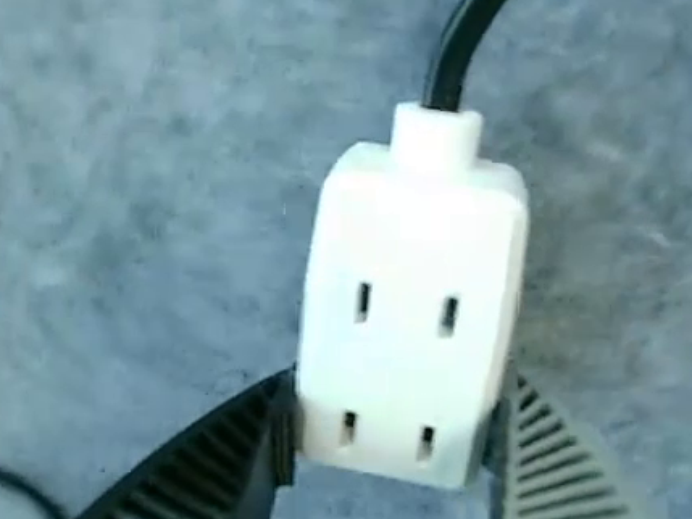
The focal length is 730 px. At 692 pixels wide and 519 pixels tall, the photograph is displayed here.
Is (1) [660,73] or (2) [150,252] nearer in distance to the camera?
(1) [660,73]

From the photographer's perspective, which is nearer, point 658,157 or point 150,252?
point 658,157

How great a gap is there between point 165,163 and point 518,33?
7.1 centimetres

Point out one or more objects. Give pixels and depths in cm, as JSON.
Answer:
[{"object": "white socket", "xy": [416, 294], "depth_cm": 11.2}]

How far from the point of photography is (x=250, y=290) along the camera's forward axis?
5.99 inches

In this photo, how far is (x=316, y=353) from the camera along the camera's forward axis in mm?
119

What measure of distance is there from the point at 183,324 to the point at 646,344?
94 mm

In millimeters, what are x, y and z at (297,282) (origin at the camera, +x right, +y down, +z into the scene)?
(-10, 5, 148)

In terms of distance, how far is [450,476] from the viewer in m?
0.120

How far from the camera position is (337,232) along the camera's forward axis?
4.42 inches

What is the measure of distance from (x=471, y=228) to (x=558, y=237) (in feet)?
0.101

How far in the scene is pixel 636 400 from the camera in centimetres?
13.9

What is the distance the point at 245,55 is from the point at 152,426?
0.091 metres

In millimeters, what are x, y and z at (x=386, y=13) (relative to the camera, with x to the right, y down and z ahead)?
(7, -41, 125)

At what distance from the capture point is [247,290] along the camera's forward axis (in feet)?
0.500

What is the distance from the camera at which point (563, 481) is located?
3.77 inches

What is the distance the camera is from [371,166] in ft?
0.364
